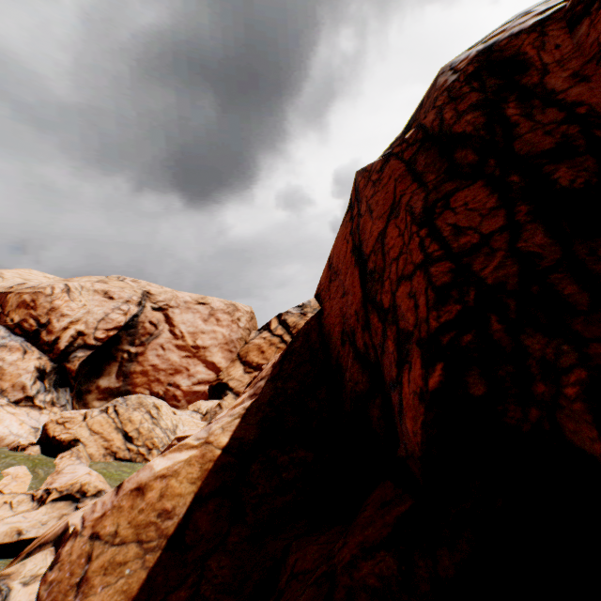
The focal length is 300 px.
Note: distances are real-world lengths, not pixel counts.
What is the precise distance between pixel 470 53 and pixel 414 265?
7125 millimetres

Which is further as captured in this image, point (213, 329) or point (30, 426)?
point (213, 329)

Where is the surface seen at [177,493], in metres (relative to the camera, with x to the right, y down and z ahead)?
(-3.52, 5.50, 8.56)

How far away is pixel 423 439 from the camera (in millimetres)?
5477

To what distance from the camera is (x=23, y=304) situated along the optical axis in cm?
3011

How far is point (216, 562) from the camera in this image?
7.36 meters

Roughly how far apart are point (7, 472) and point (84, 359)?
50.4ft

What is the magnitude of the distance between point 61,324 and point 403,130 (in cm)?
3509

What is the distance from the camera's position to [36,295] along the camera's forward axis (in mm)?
30734

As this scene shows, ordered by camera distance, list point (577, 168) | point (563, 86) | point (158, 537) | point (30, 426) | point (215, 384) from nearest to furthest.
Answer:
point (577, 168), point (563, 86), point (158, 537), point (30, 426), point (215, 384)

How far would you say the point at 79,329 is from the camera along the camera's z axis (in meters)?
31.4

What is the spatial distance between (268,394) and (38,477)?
55.7 ft

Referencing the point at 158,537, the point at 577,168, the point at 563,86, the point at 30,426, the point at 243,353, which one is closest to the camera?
the point at 577,168

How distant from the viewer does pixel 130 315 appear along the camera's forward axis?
35969 mm

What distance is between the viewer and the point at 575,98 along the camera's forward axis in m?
6.05

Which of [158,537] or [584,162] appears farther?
[158,537]

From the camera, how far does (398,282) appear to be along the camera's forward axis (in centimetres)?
726

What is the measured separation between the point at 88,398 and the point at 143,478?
29.7 meters

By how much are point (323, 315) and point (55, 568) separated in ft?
36.4

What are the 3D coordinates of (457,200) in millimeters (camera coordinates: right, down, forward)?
(3458, -2198, 6605)

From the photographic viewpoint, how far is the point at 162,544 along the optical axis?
7789 millimetres

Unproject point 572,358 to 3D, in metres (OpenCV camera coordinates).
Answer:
(3.73, 0.79, 4.12)

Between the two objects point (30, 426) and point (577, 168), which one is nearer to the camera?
point (577, 168)
